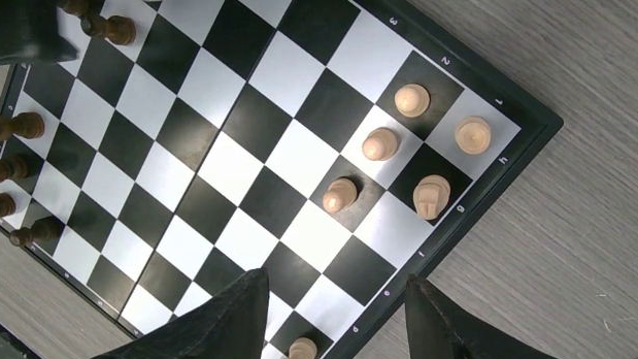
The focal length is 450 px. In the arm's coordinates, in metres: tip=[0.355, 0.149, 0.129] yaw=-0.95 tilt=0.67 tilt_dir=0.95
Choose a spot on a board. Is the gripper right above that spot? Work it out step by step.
Board: pixel (210, 120)
Going straight down, the gripper lands at: (383, 219)
Error right in the image ≈ -0.100 m
Error up in the image ≈ 0.052 m
Image right, in the arm's axes = (cos(yaw), sin(yaw)) = (cos(-0.95), sin(-0.95)) = (0.582, -0.813)
Image up, in the arm's axes = (-sin(yaw), cos(yaw)) = (0.813, 0.582)
Move = error right * image right + error up * image up = -0.100 * (0.582, -0.813) + 0.052 * (0.813, 0.582) = (-0.016, 0.112) m
New position = tip + move = (0.355, 0.149) + (-0.016, 0.112) = (0.339, 0.261) m
Length of the move = sqrt((-0.016)^2 + 0.112^2) = 0.113 m
Lined up (within 0.02 m)? 0.113 >= 0.02, so no
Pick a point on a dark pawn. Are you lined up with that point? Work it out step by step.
Dark pawn: pixel (46, 228)
Going straight down, the gripper lands at: (383, 219)
Error right in the image ≈ -0.232 m
Error up in the image ≈ -0.020 m
Image right, in the arm's axes = (cos(yaw), sin(yaw)) = (cos(-0.95), sin(-0.95)) = (0.582, -0.813)
Image up, in the arm's axes = (-sin(yaw), cos(yaw)) = (0.813, 0.582)
Move = error right * image right + error up * image up = -0.232 * (0.582, -0.813) + (-0.020) * (0.813, 0.582) = (-0.151, 0.177) m
New position = tip + move = (0.355, 0.149) + (-0.151, 0.177) = (0.204, 0.326) m
Length of the move = sqrt((-0.151)^2 + 0.177^2) = 0.233 m
Lined up (within 0.02 m)? 0.233 >= 0.02, so no
